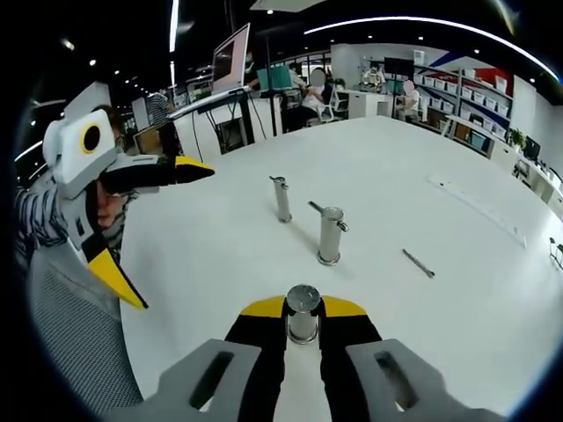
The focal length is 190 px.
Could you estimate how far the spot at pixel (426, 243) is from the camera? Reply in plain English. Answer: In camera coordinates, the spot at pixel (426, 243) has a depth of 19.8 centimeters.
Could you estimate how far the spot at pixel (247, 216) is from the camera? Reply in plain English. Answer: In camera coordinates, the spot at pixel (247, 216) has a depth of 26.6 centimeters.
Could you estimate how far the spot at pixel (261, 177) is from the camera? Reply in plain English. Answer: In camera coordinates, the spot at pixel (261, 177) has a depth of 35.3 centimeters.
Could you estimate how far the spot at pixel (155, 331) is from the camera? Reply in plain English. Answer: In camera coordinates, the spot at pixel (155, 331) has a depth of 12.9 centimeters.
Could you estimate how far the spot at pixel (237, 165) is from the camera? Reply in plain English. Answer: In camera coordinates, the spot at pixel (237, 165) has a depth of 40.7 centimeters.
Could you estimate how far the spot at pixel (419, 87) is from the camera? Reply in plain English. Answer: In camera coordinates, the spot at pixel (419, 87) has a depth of 313.6 centimeters.
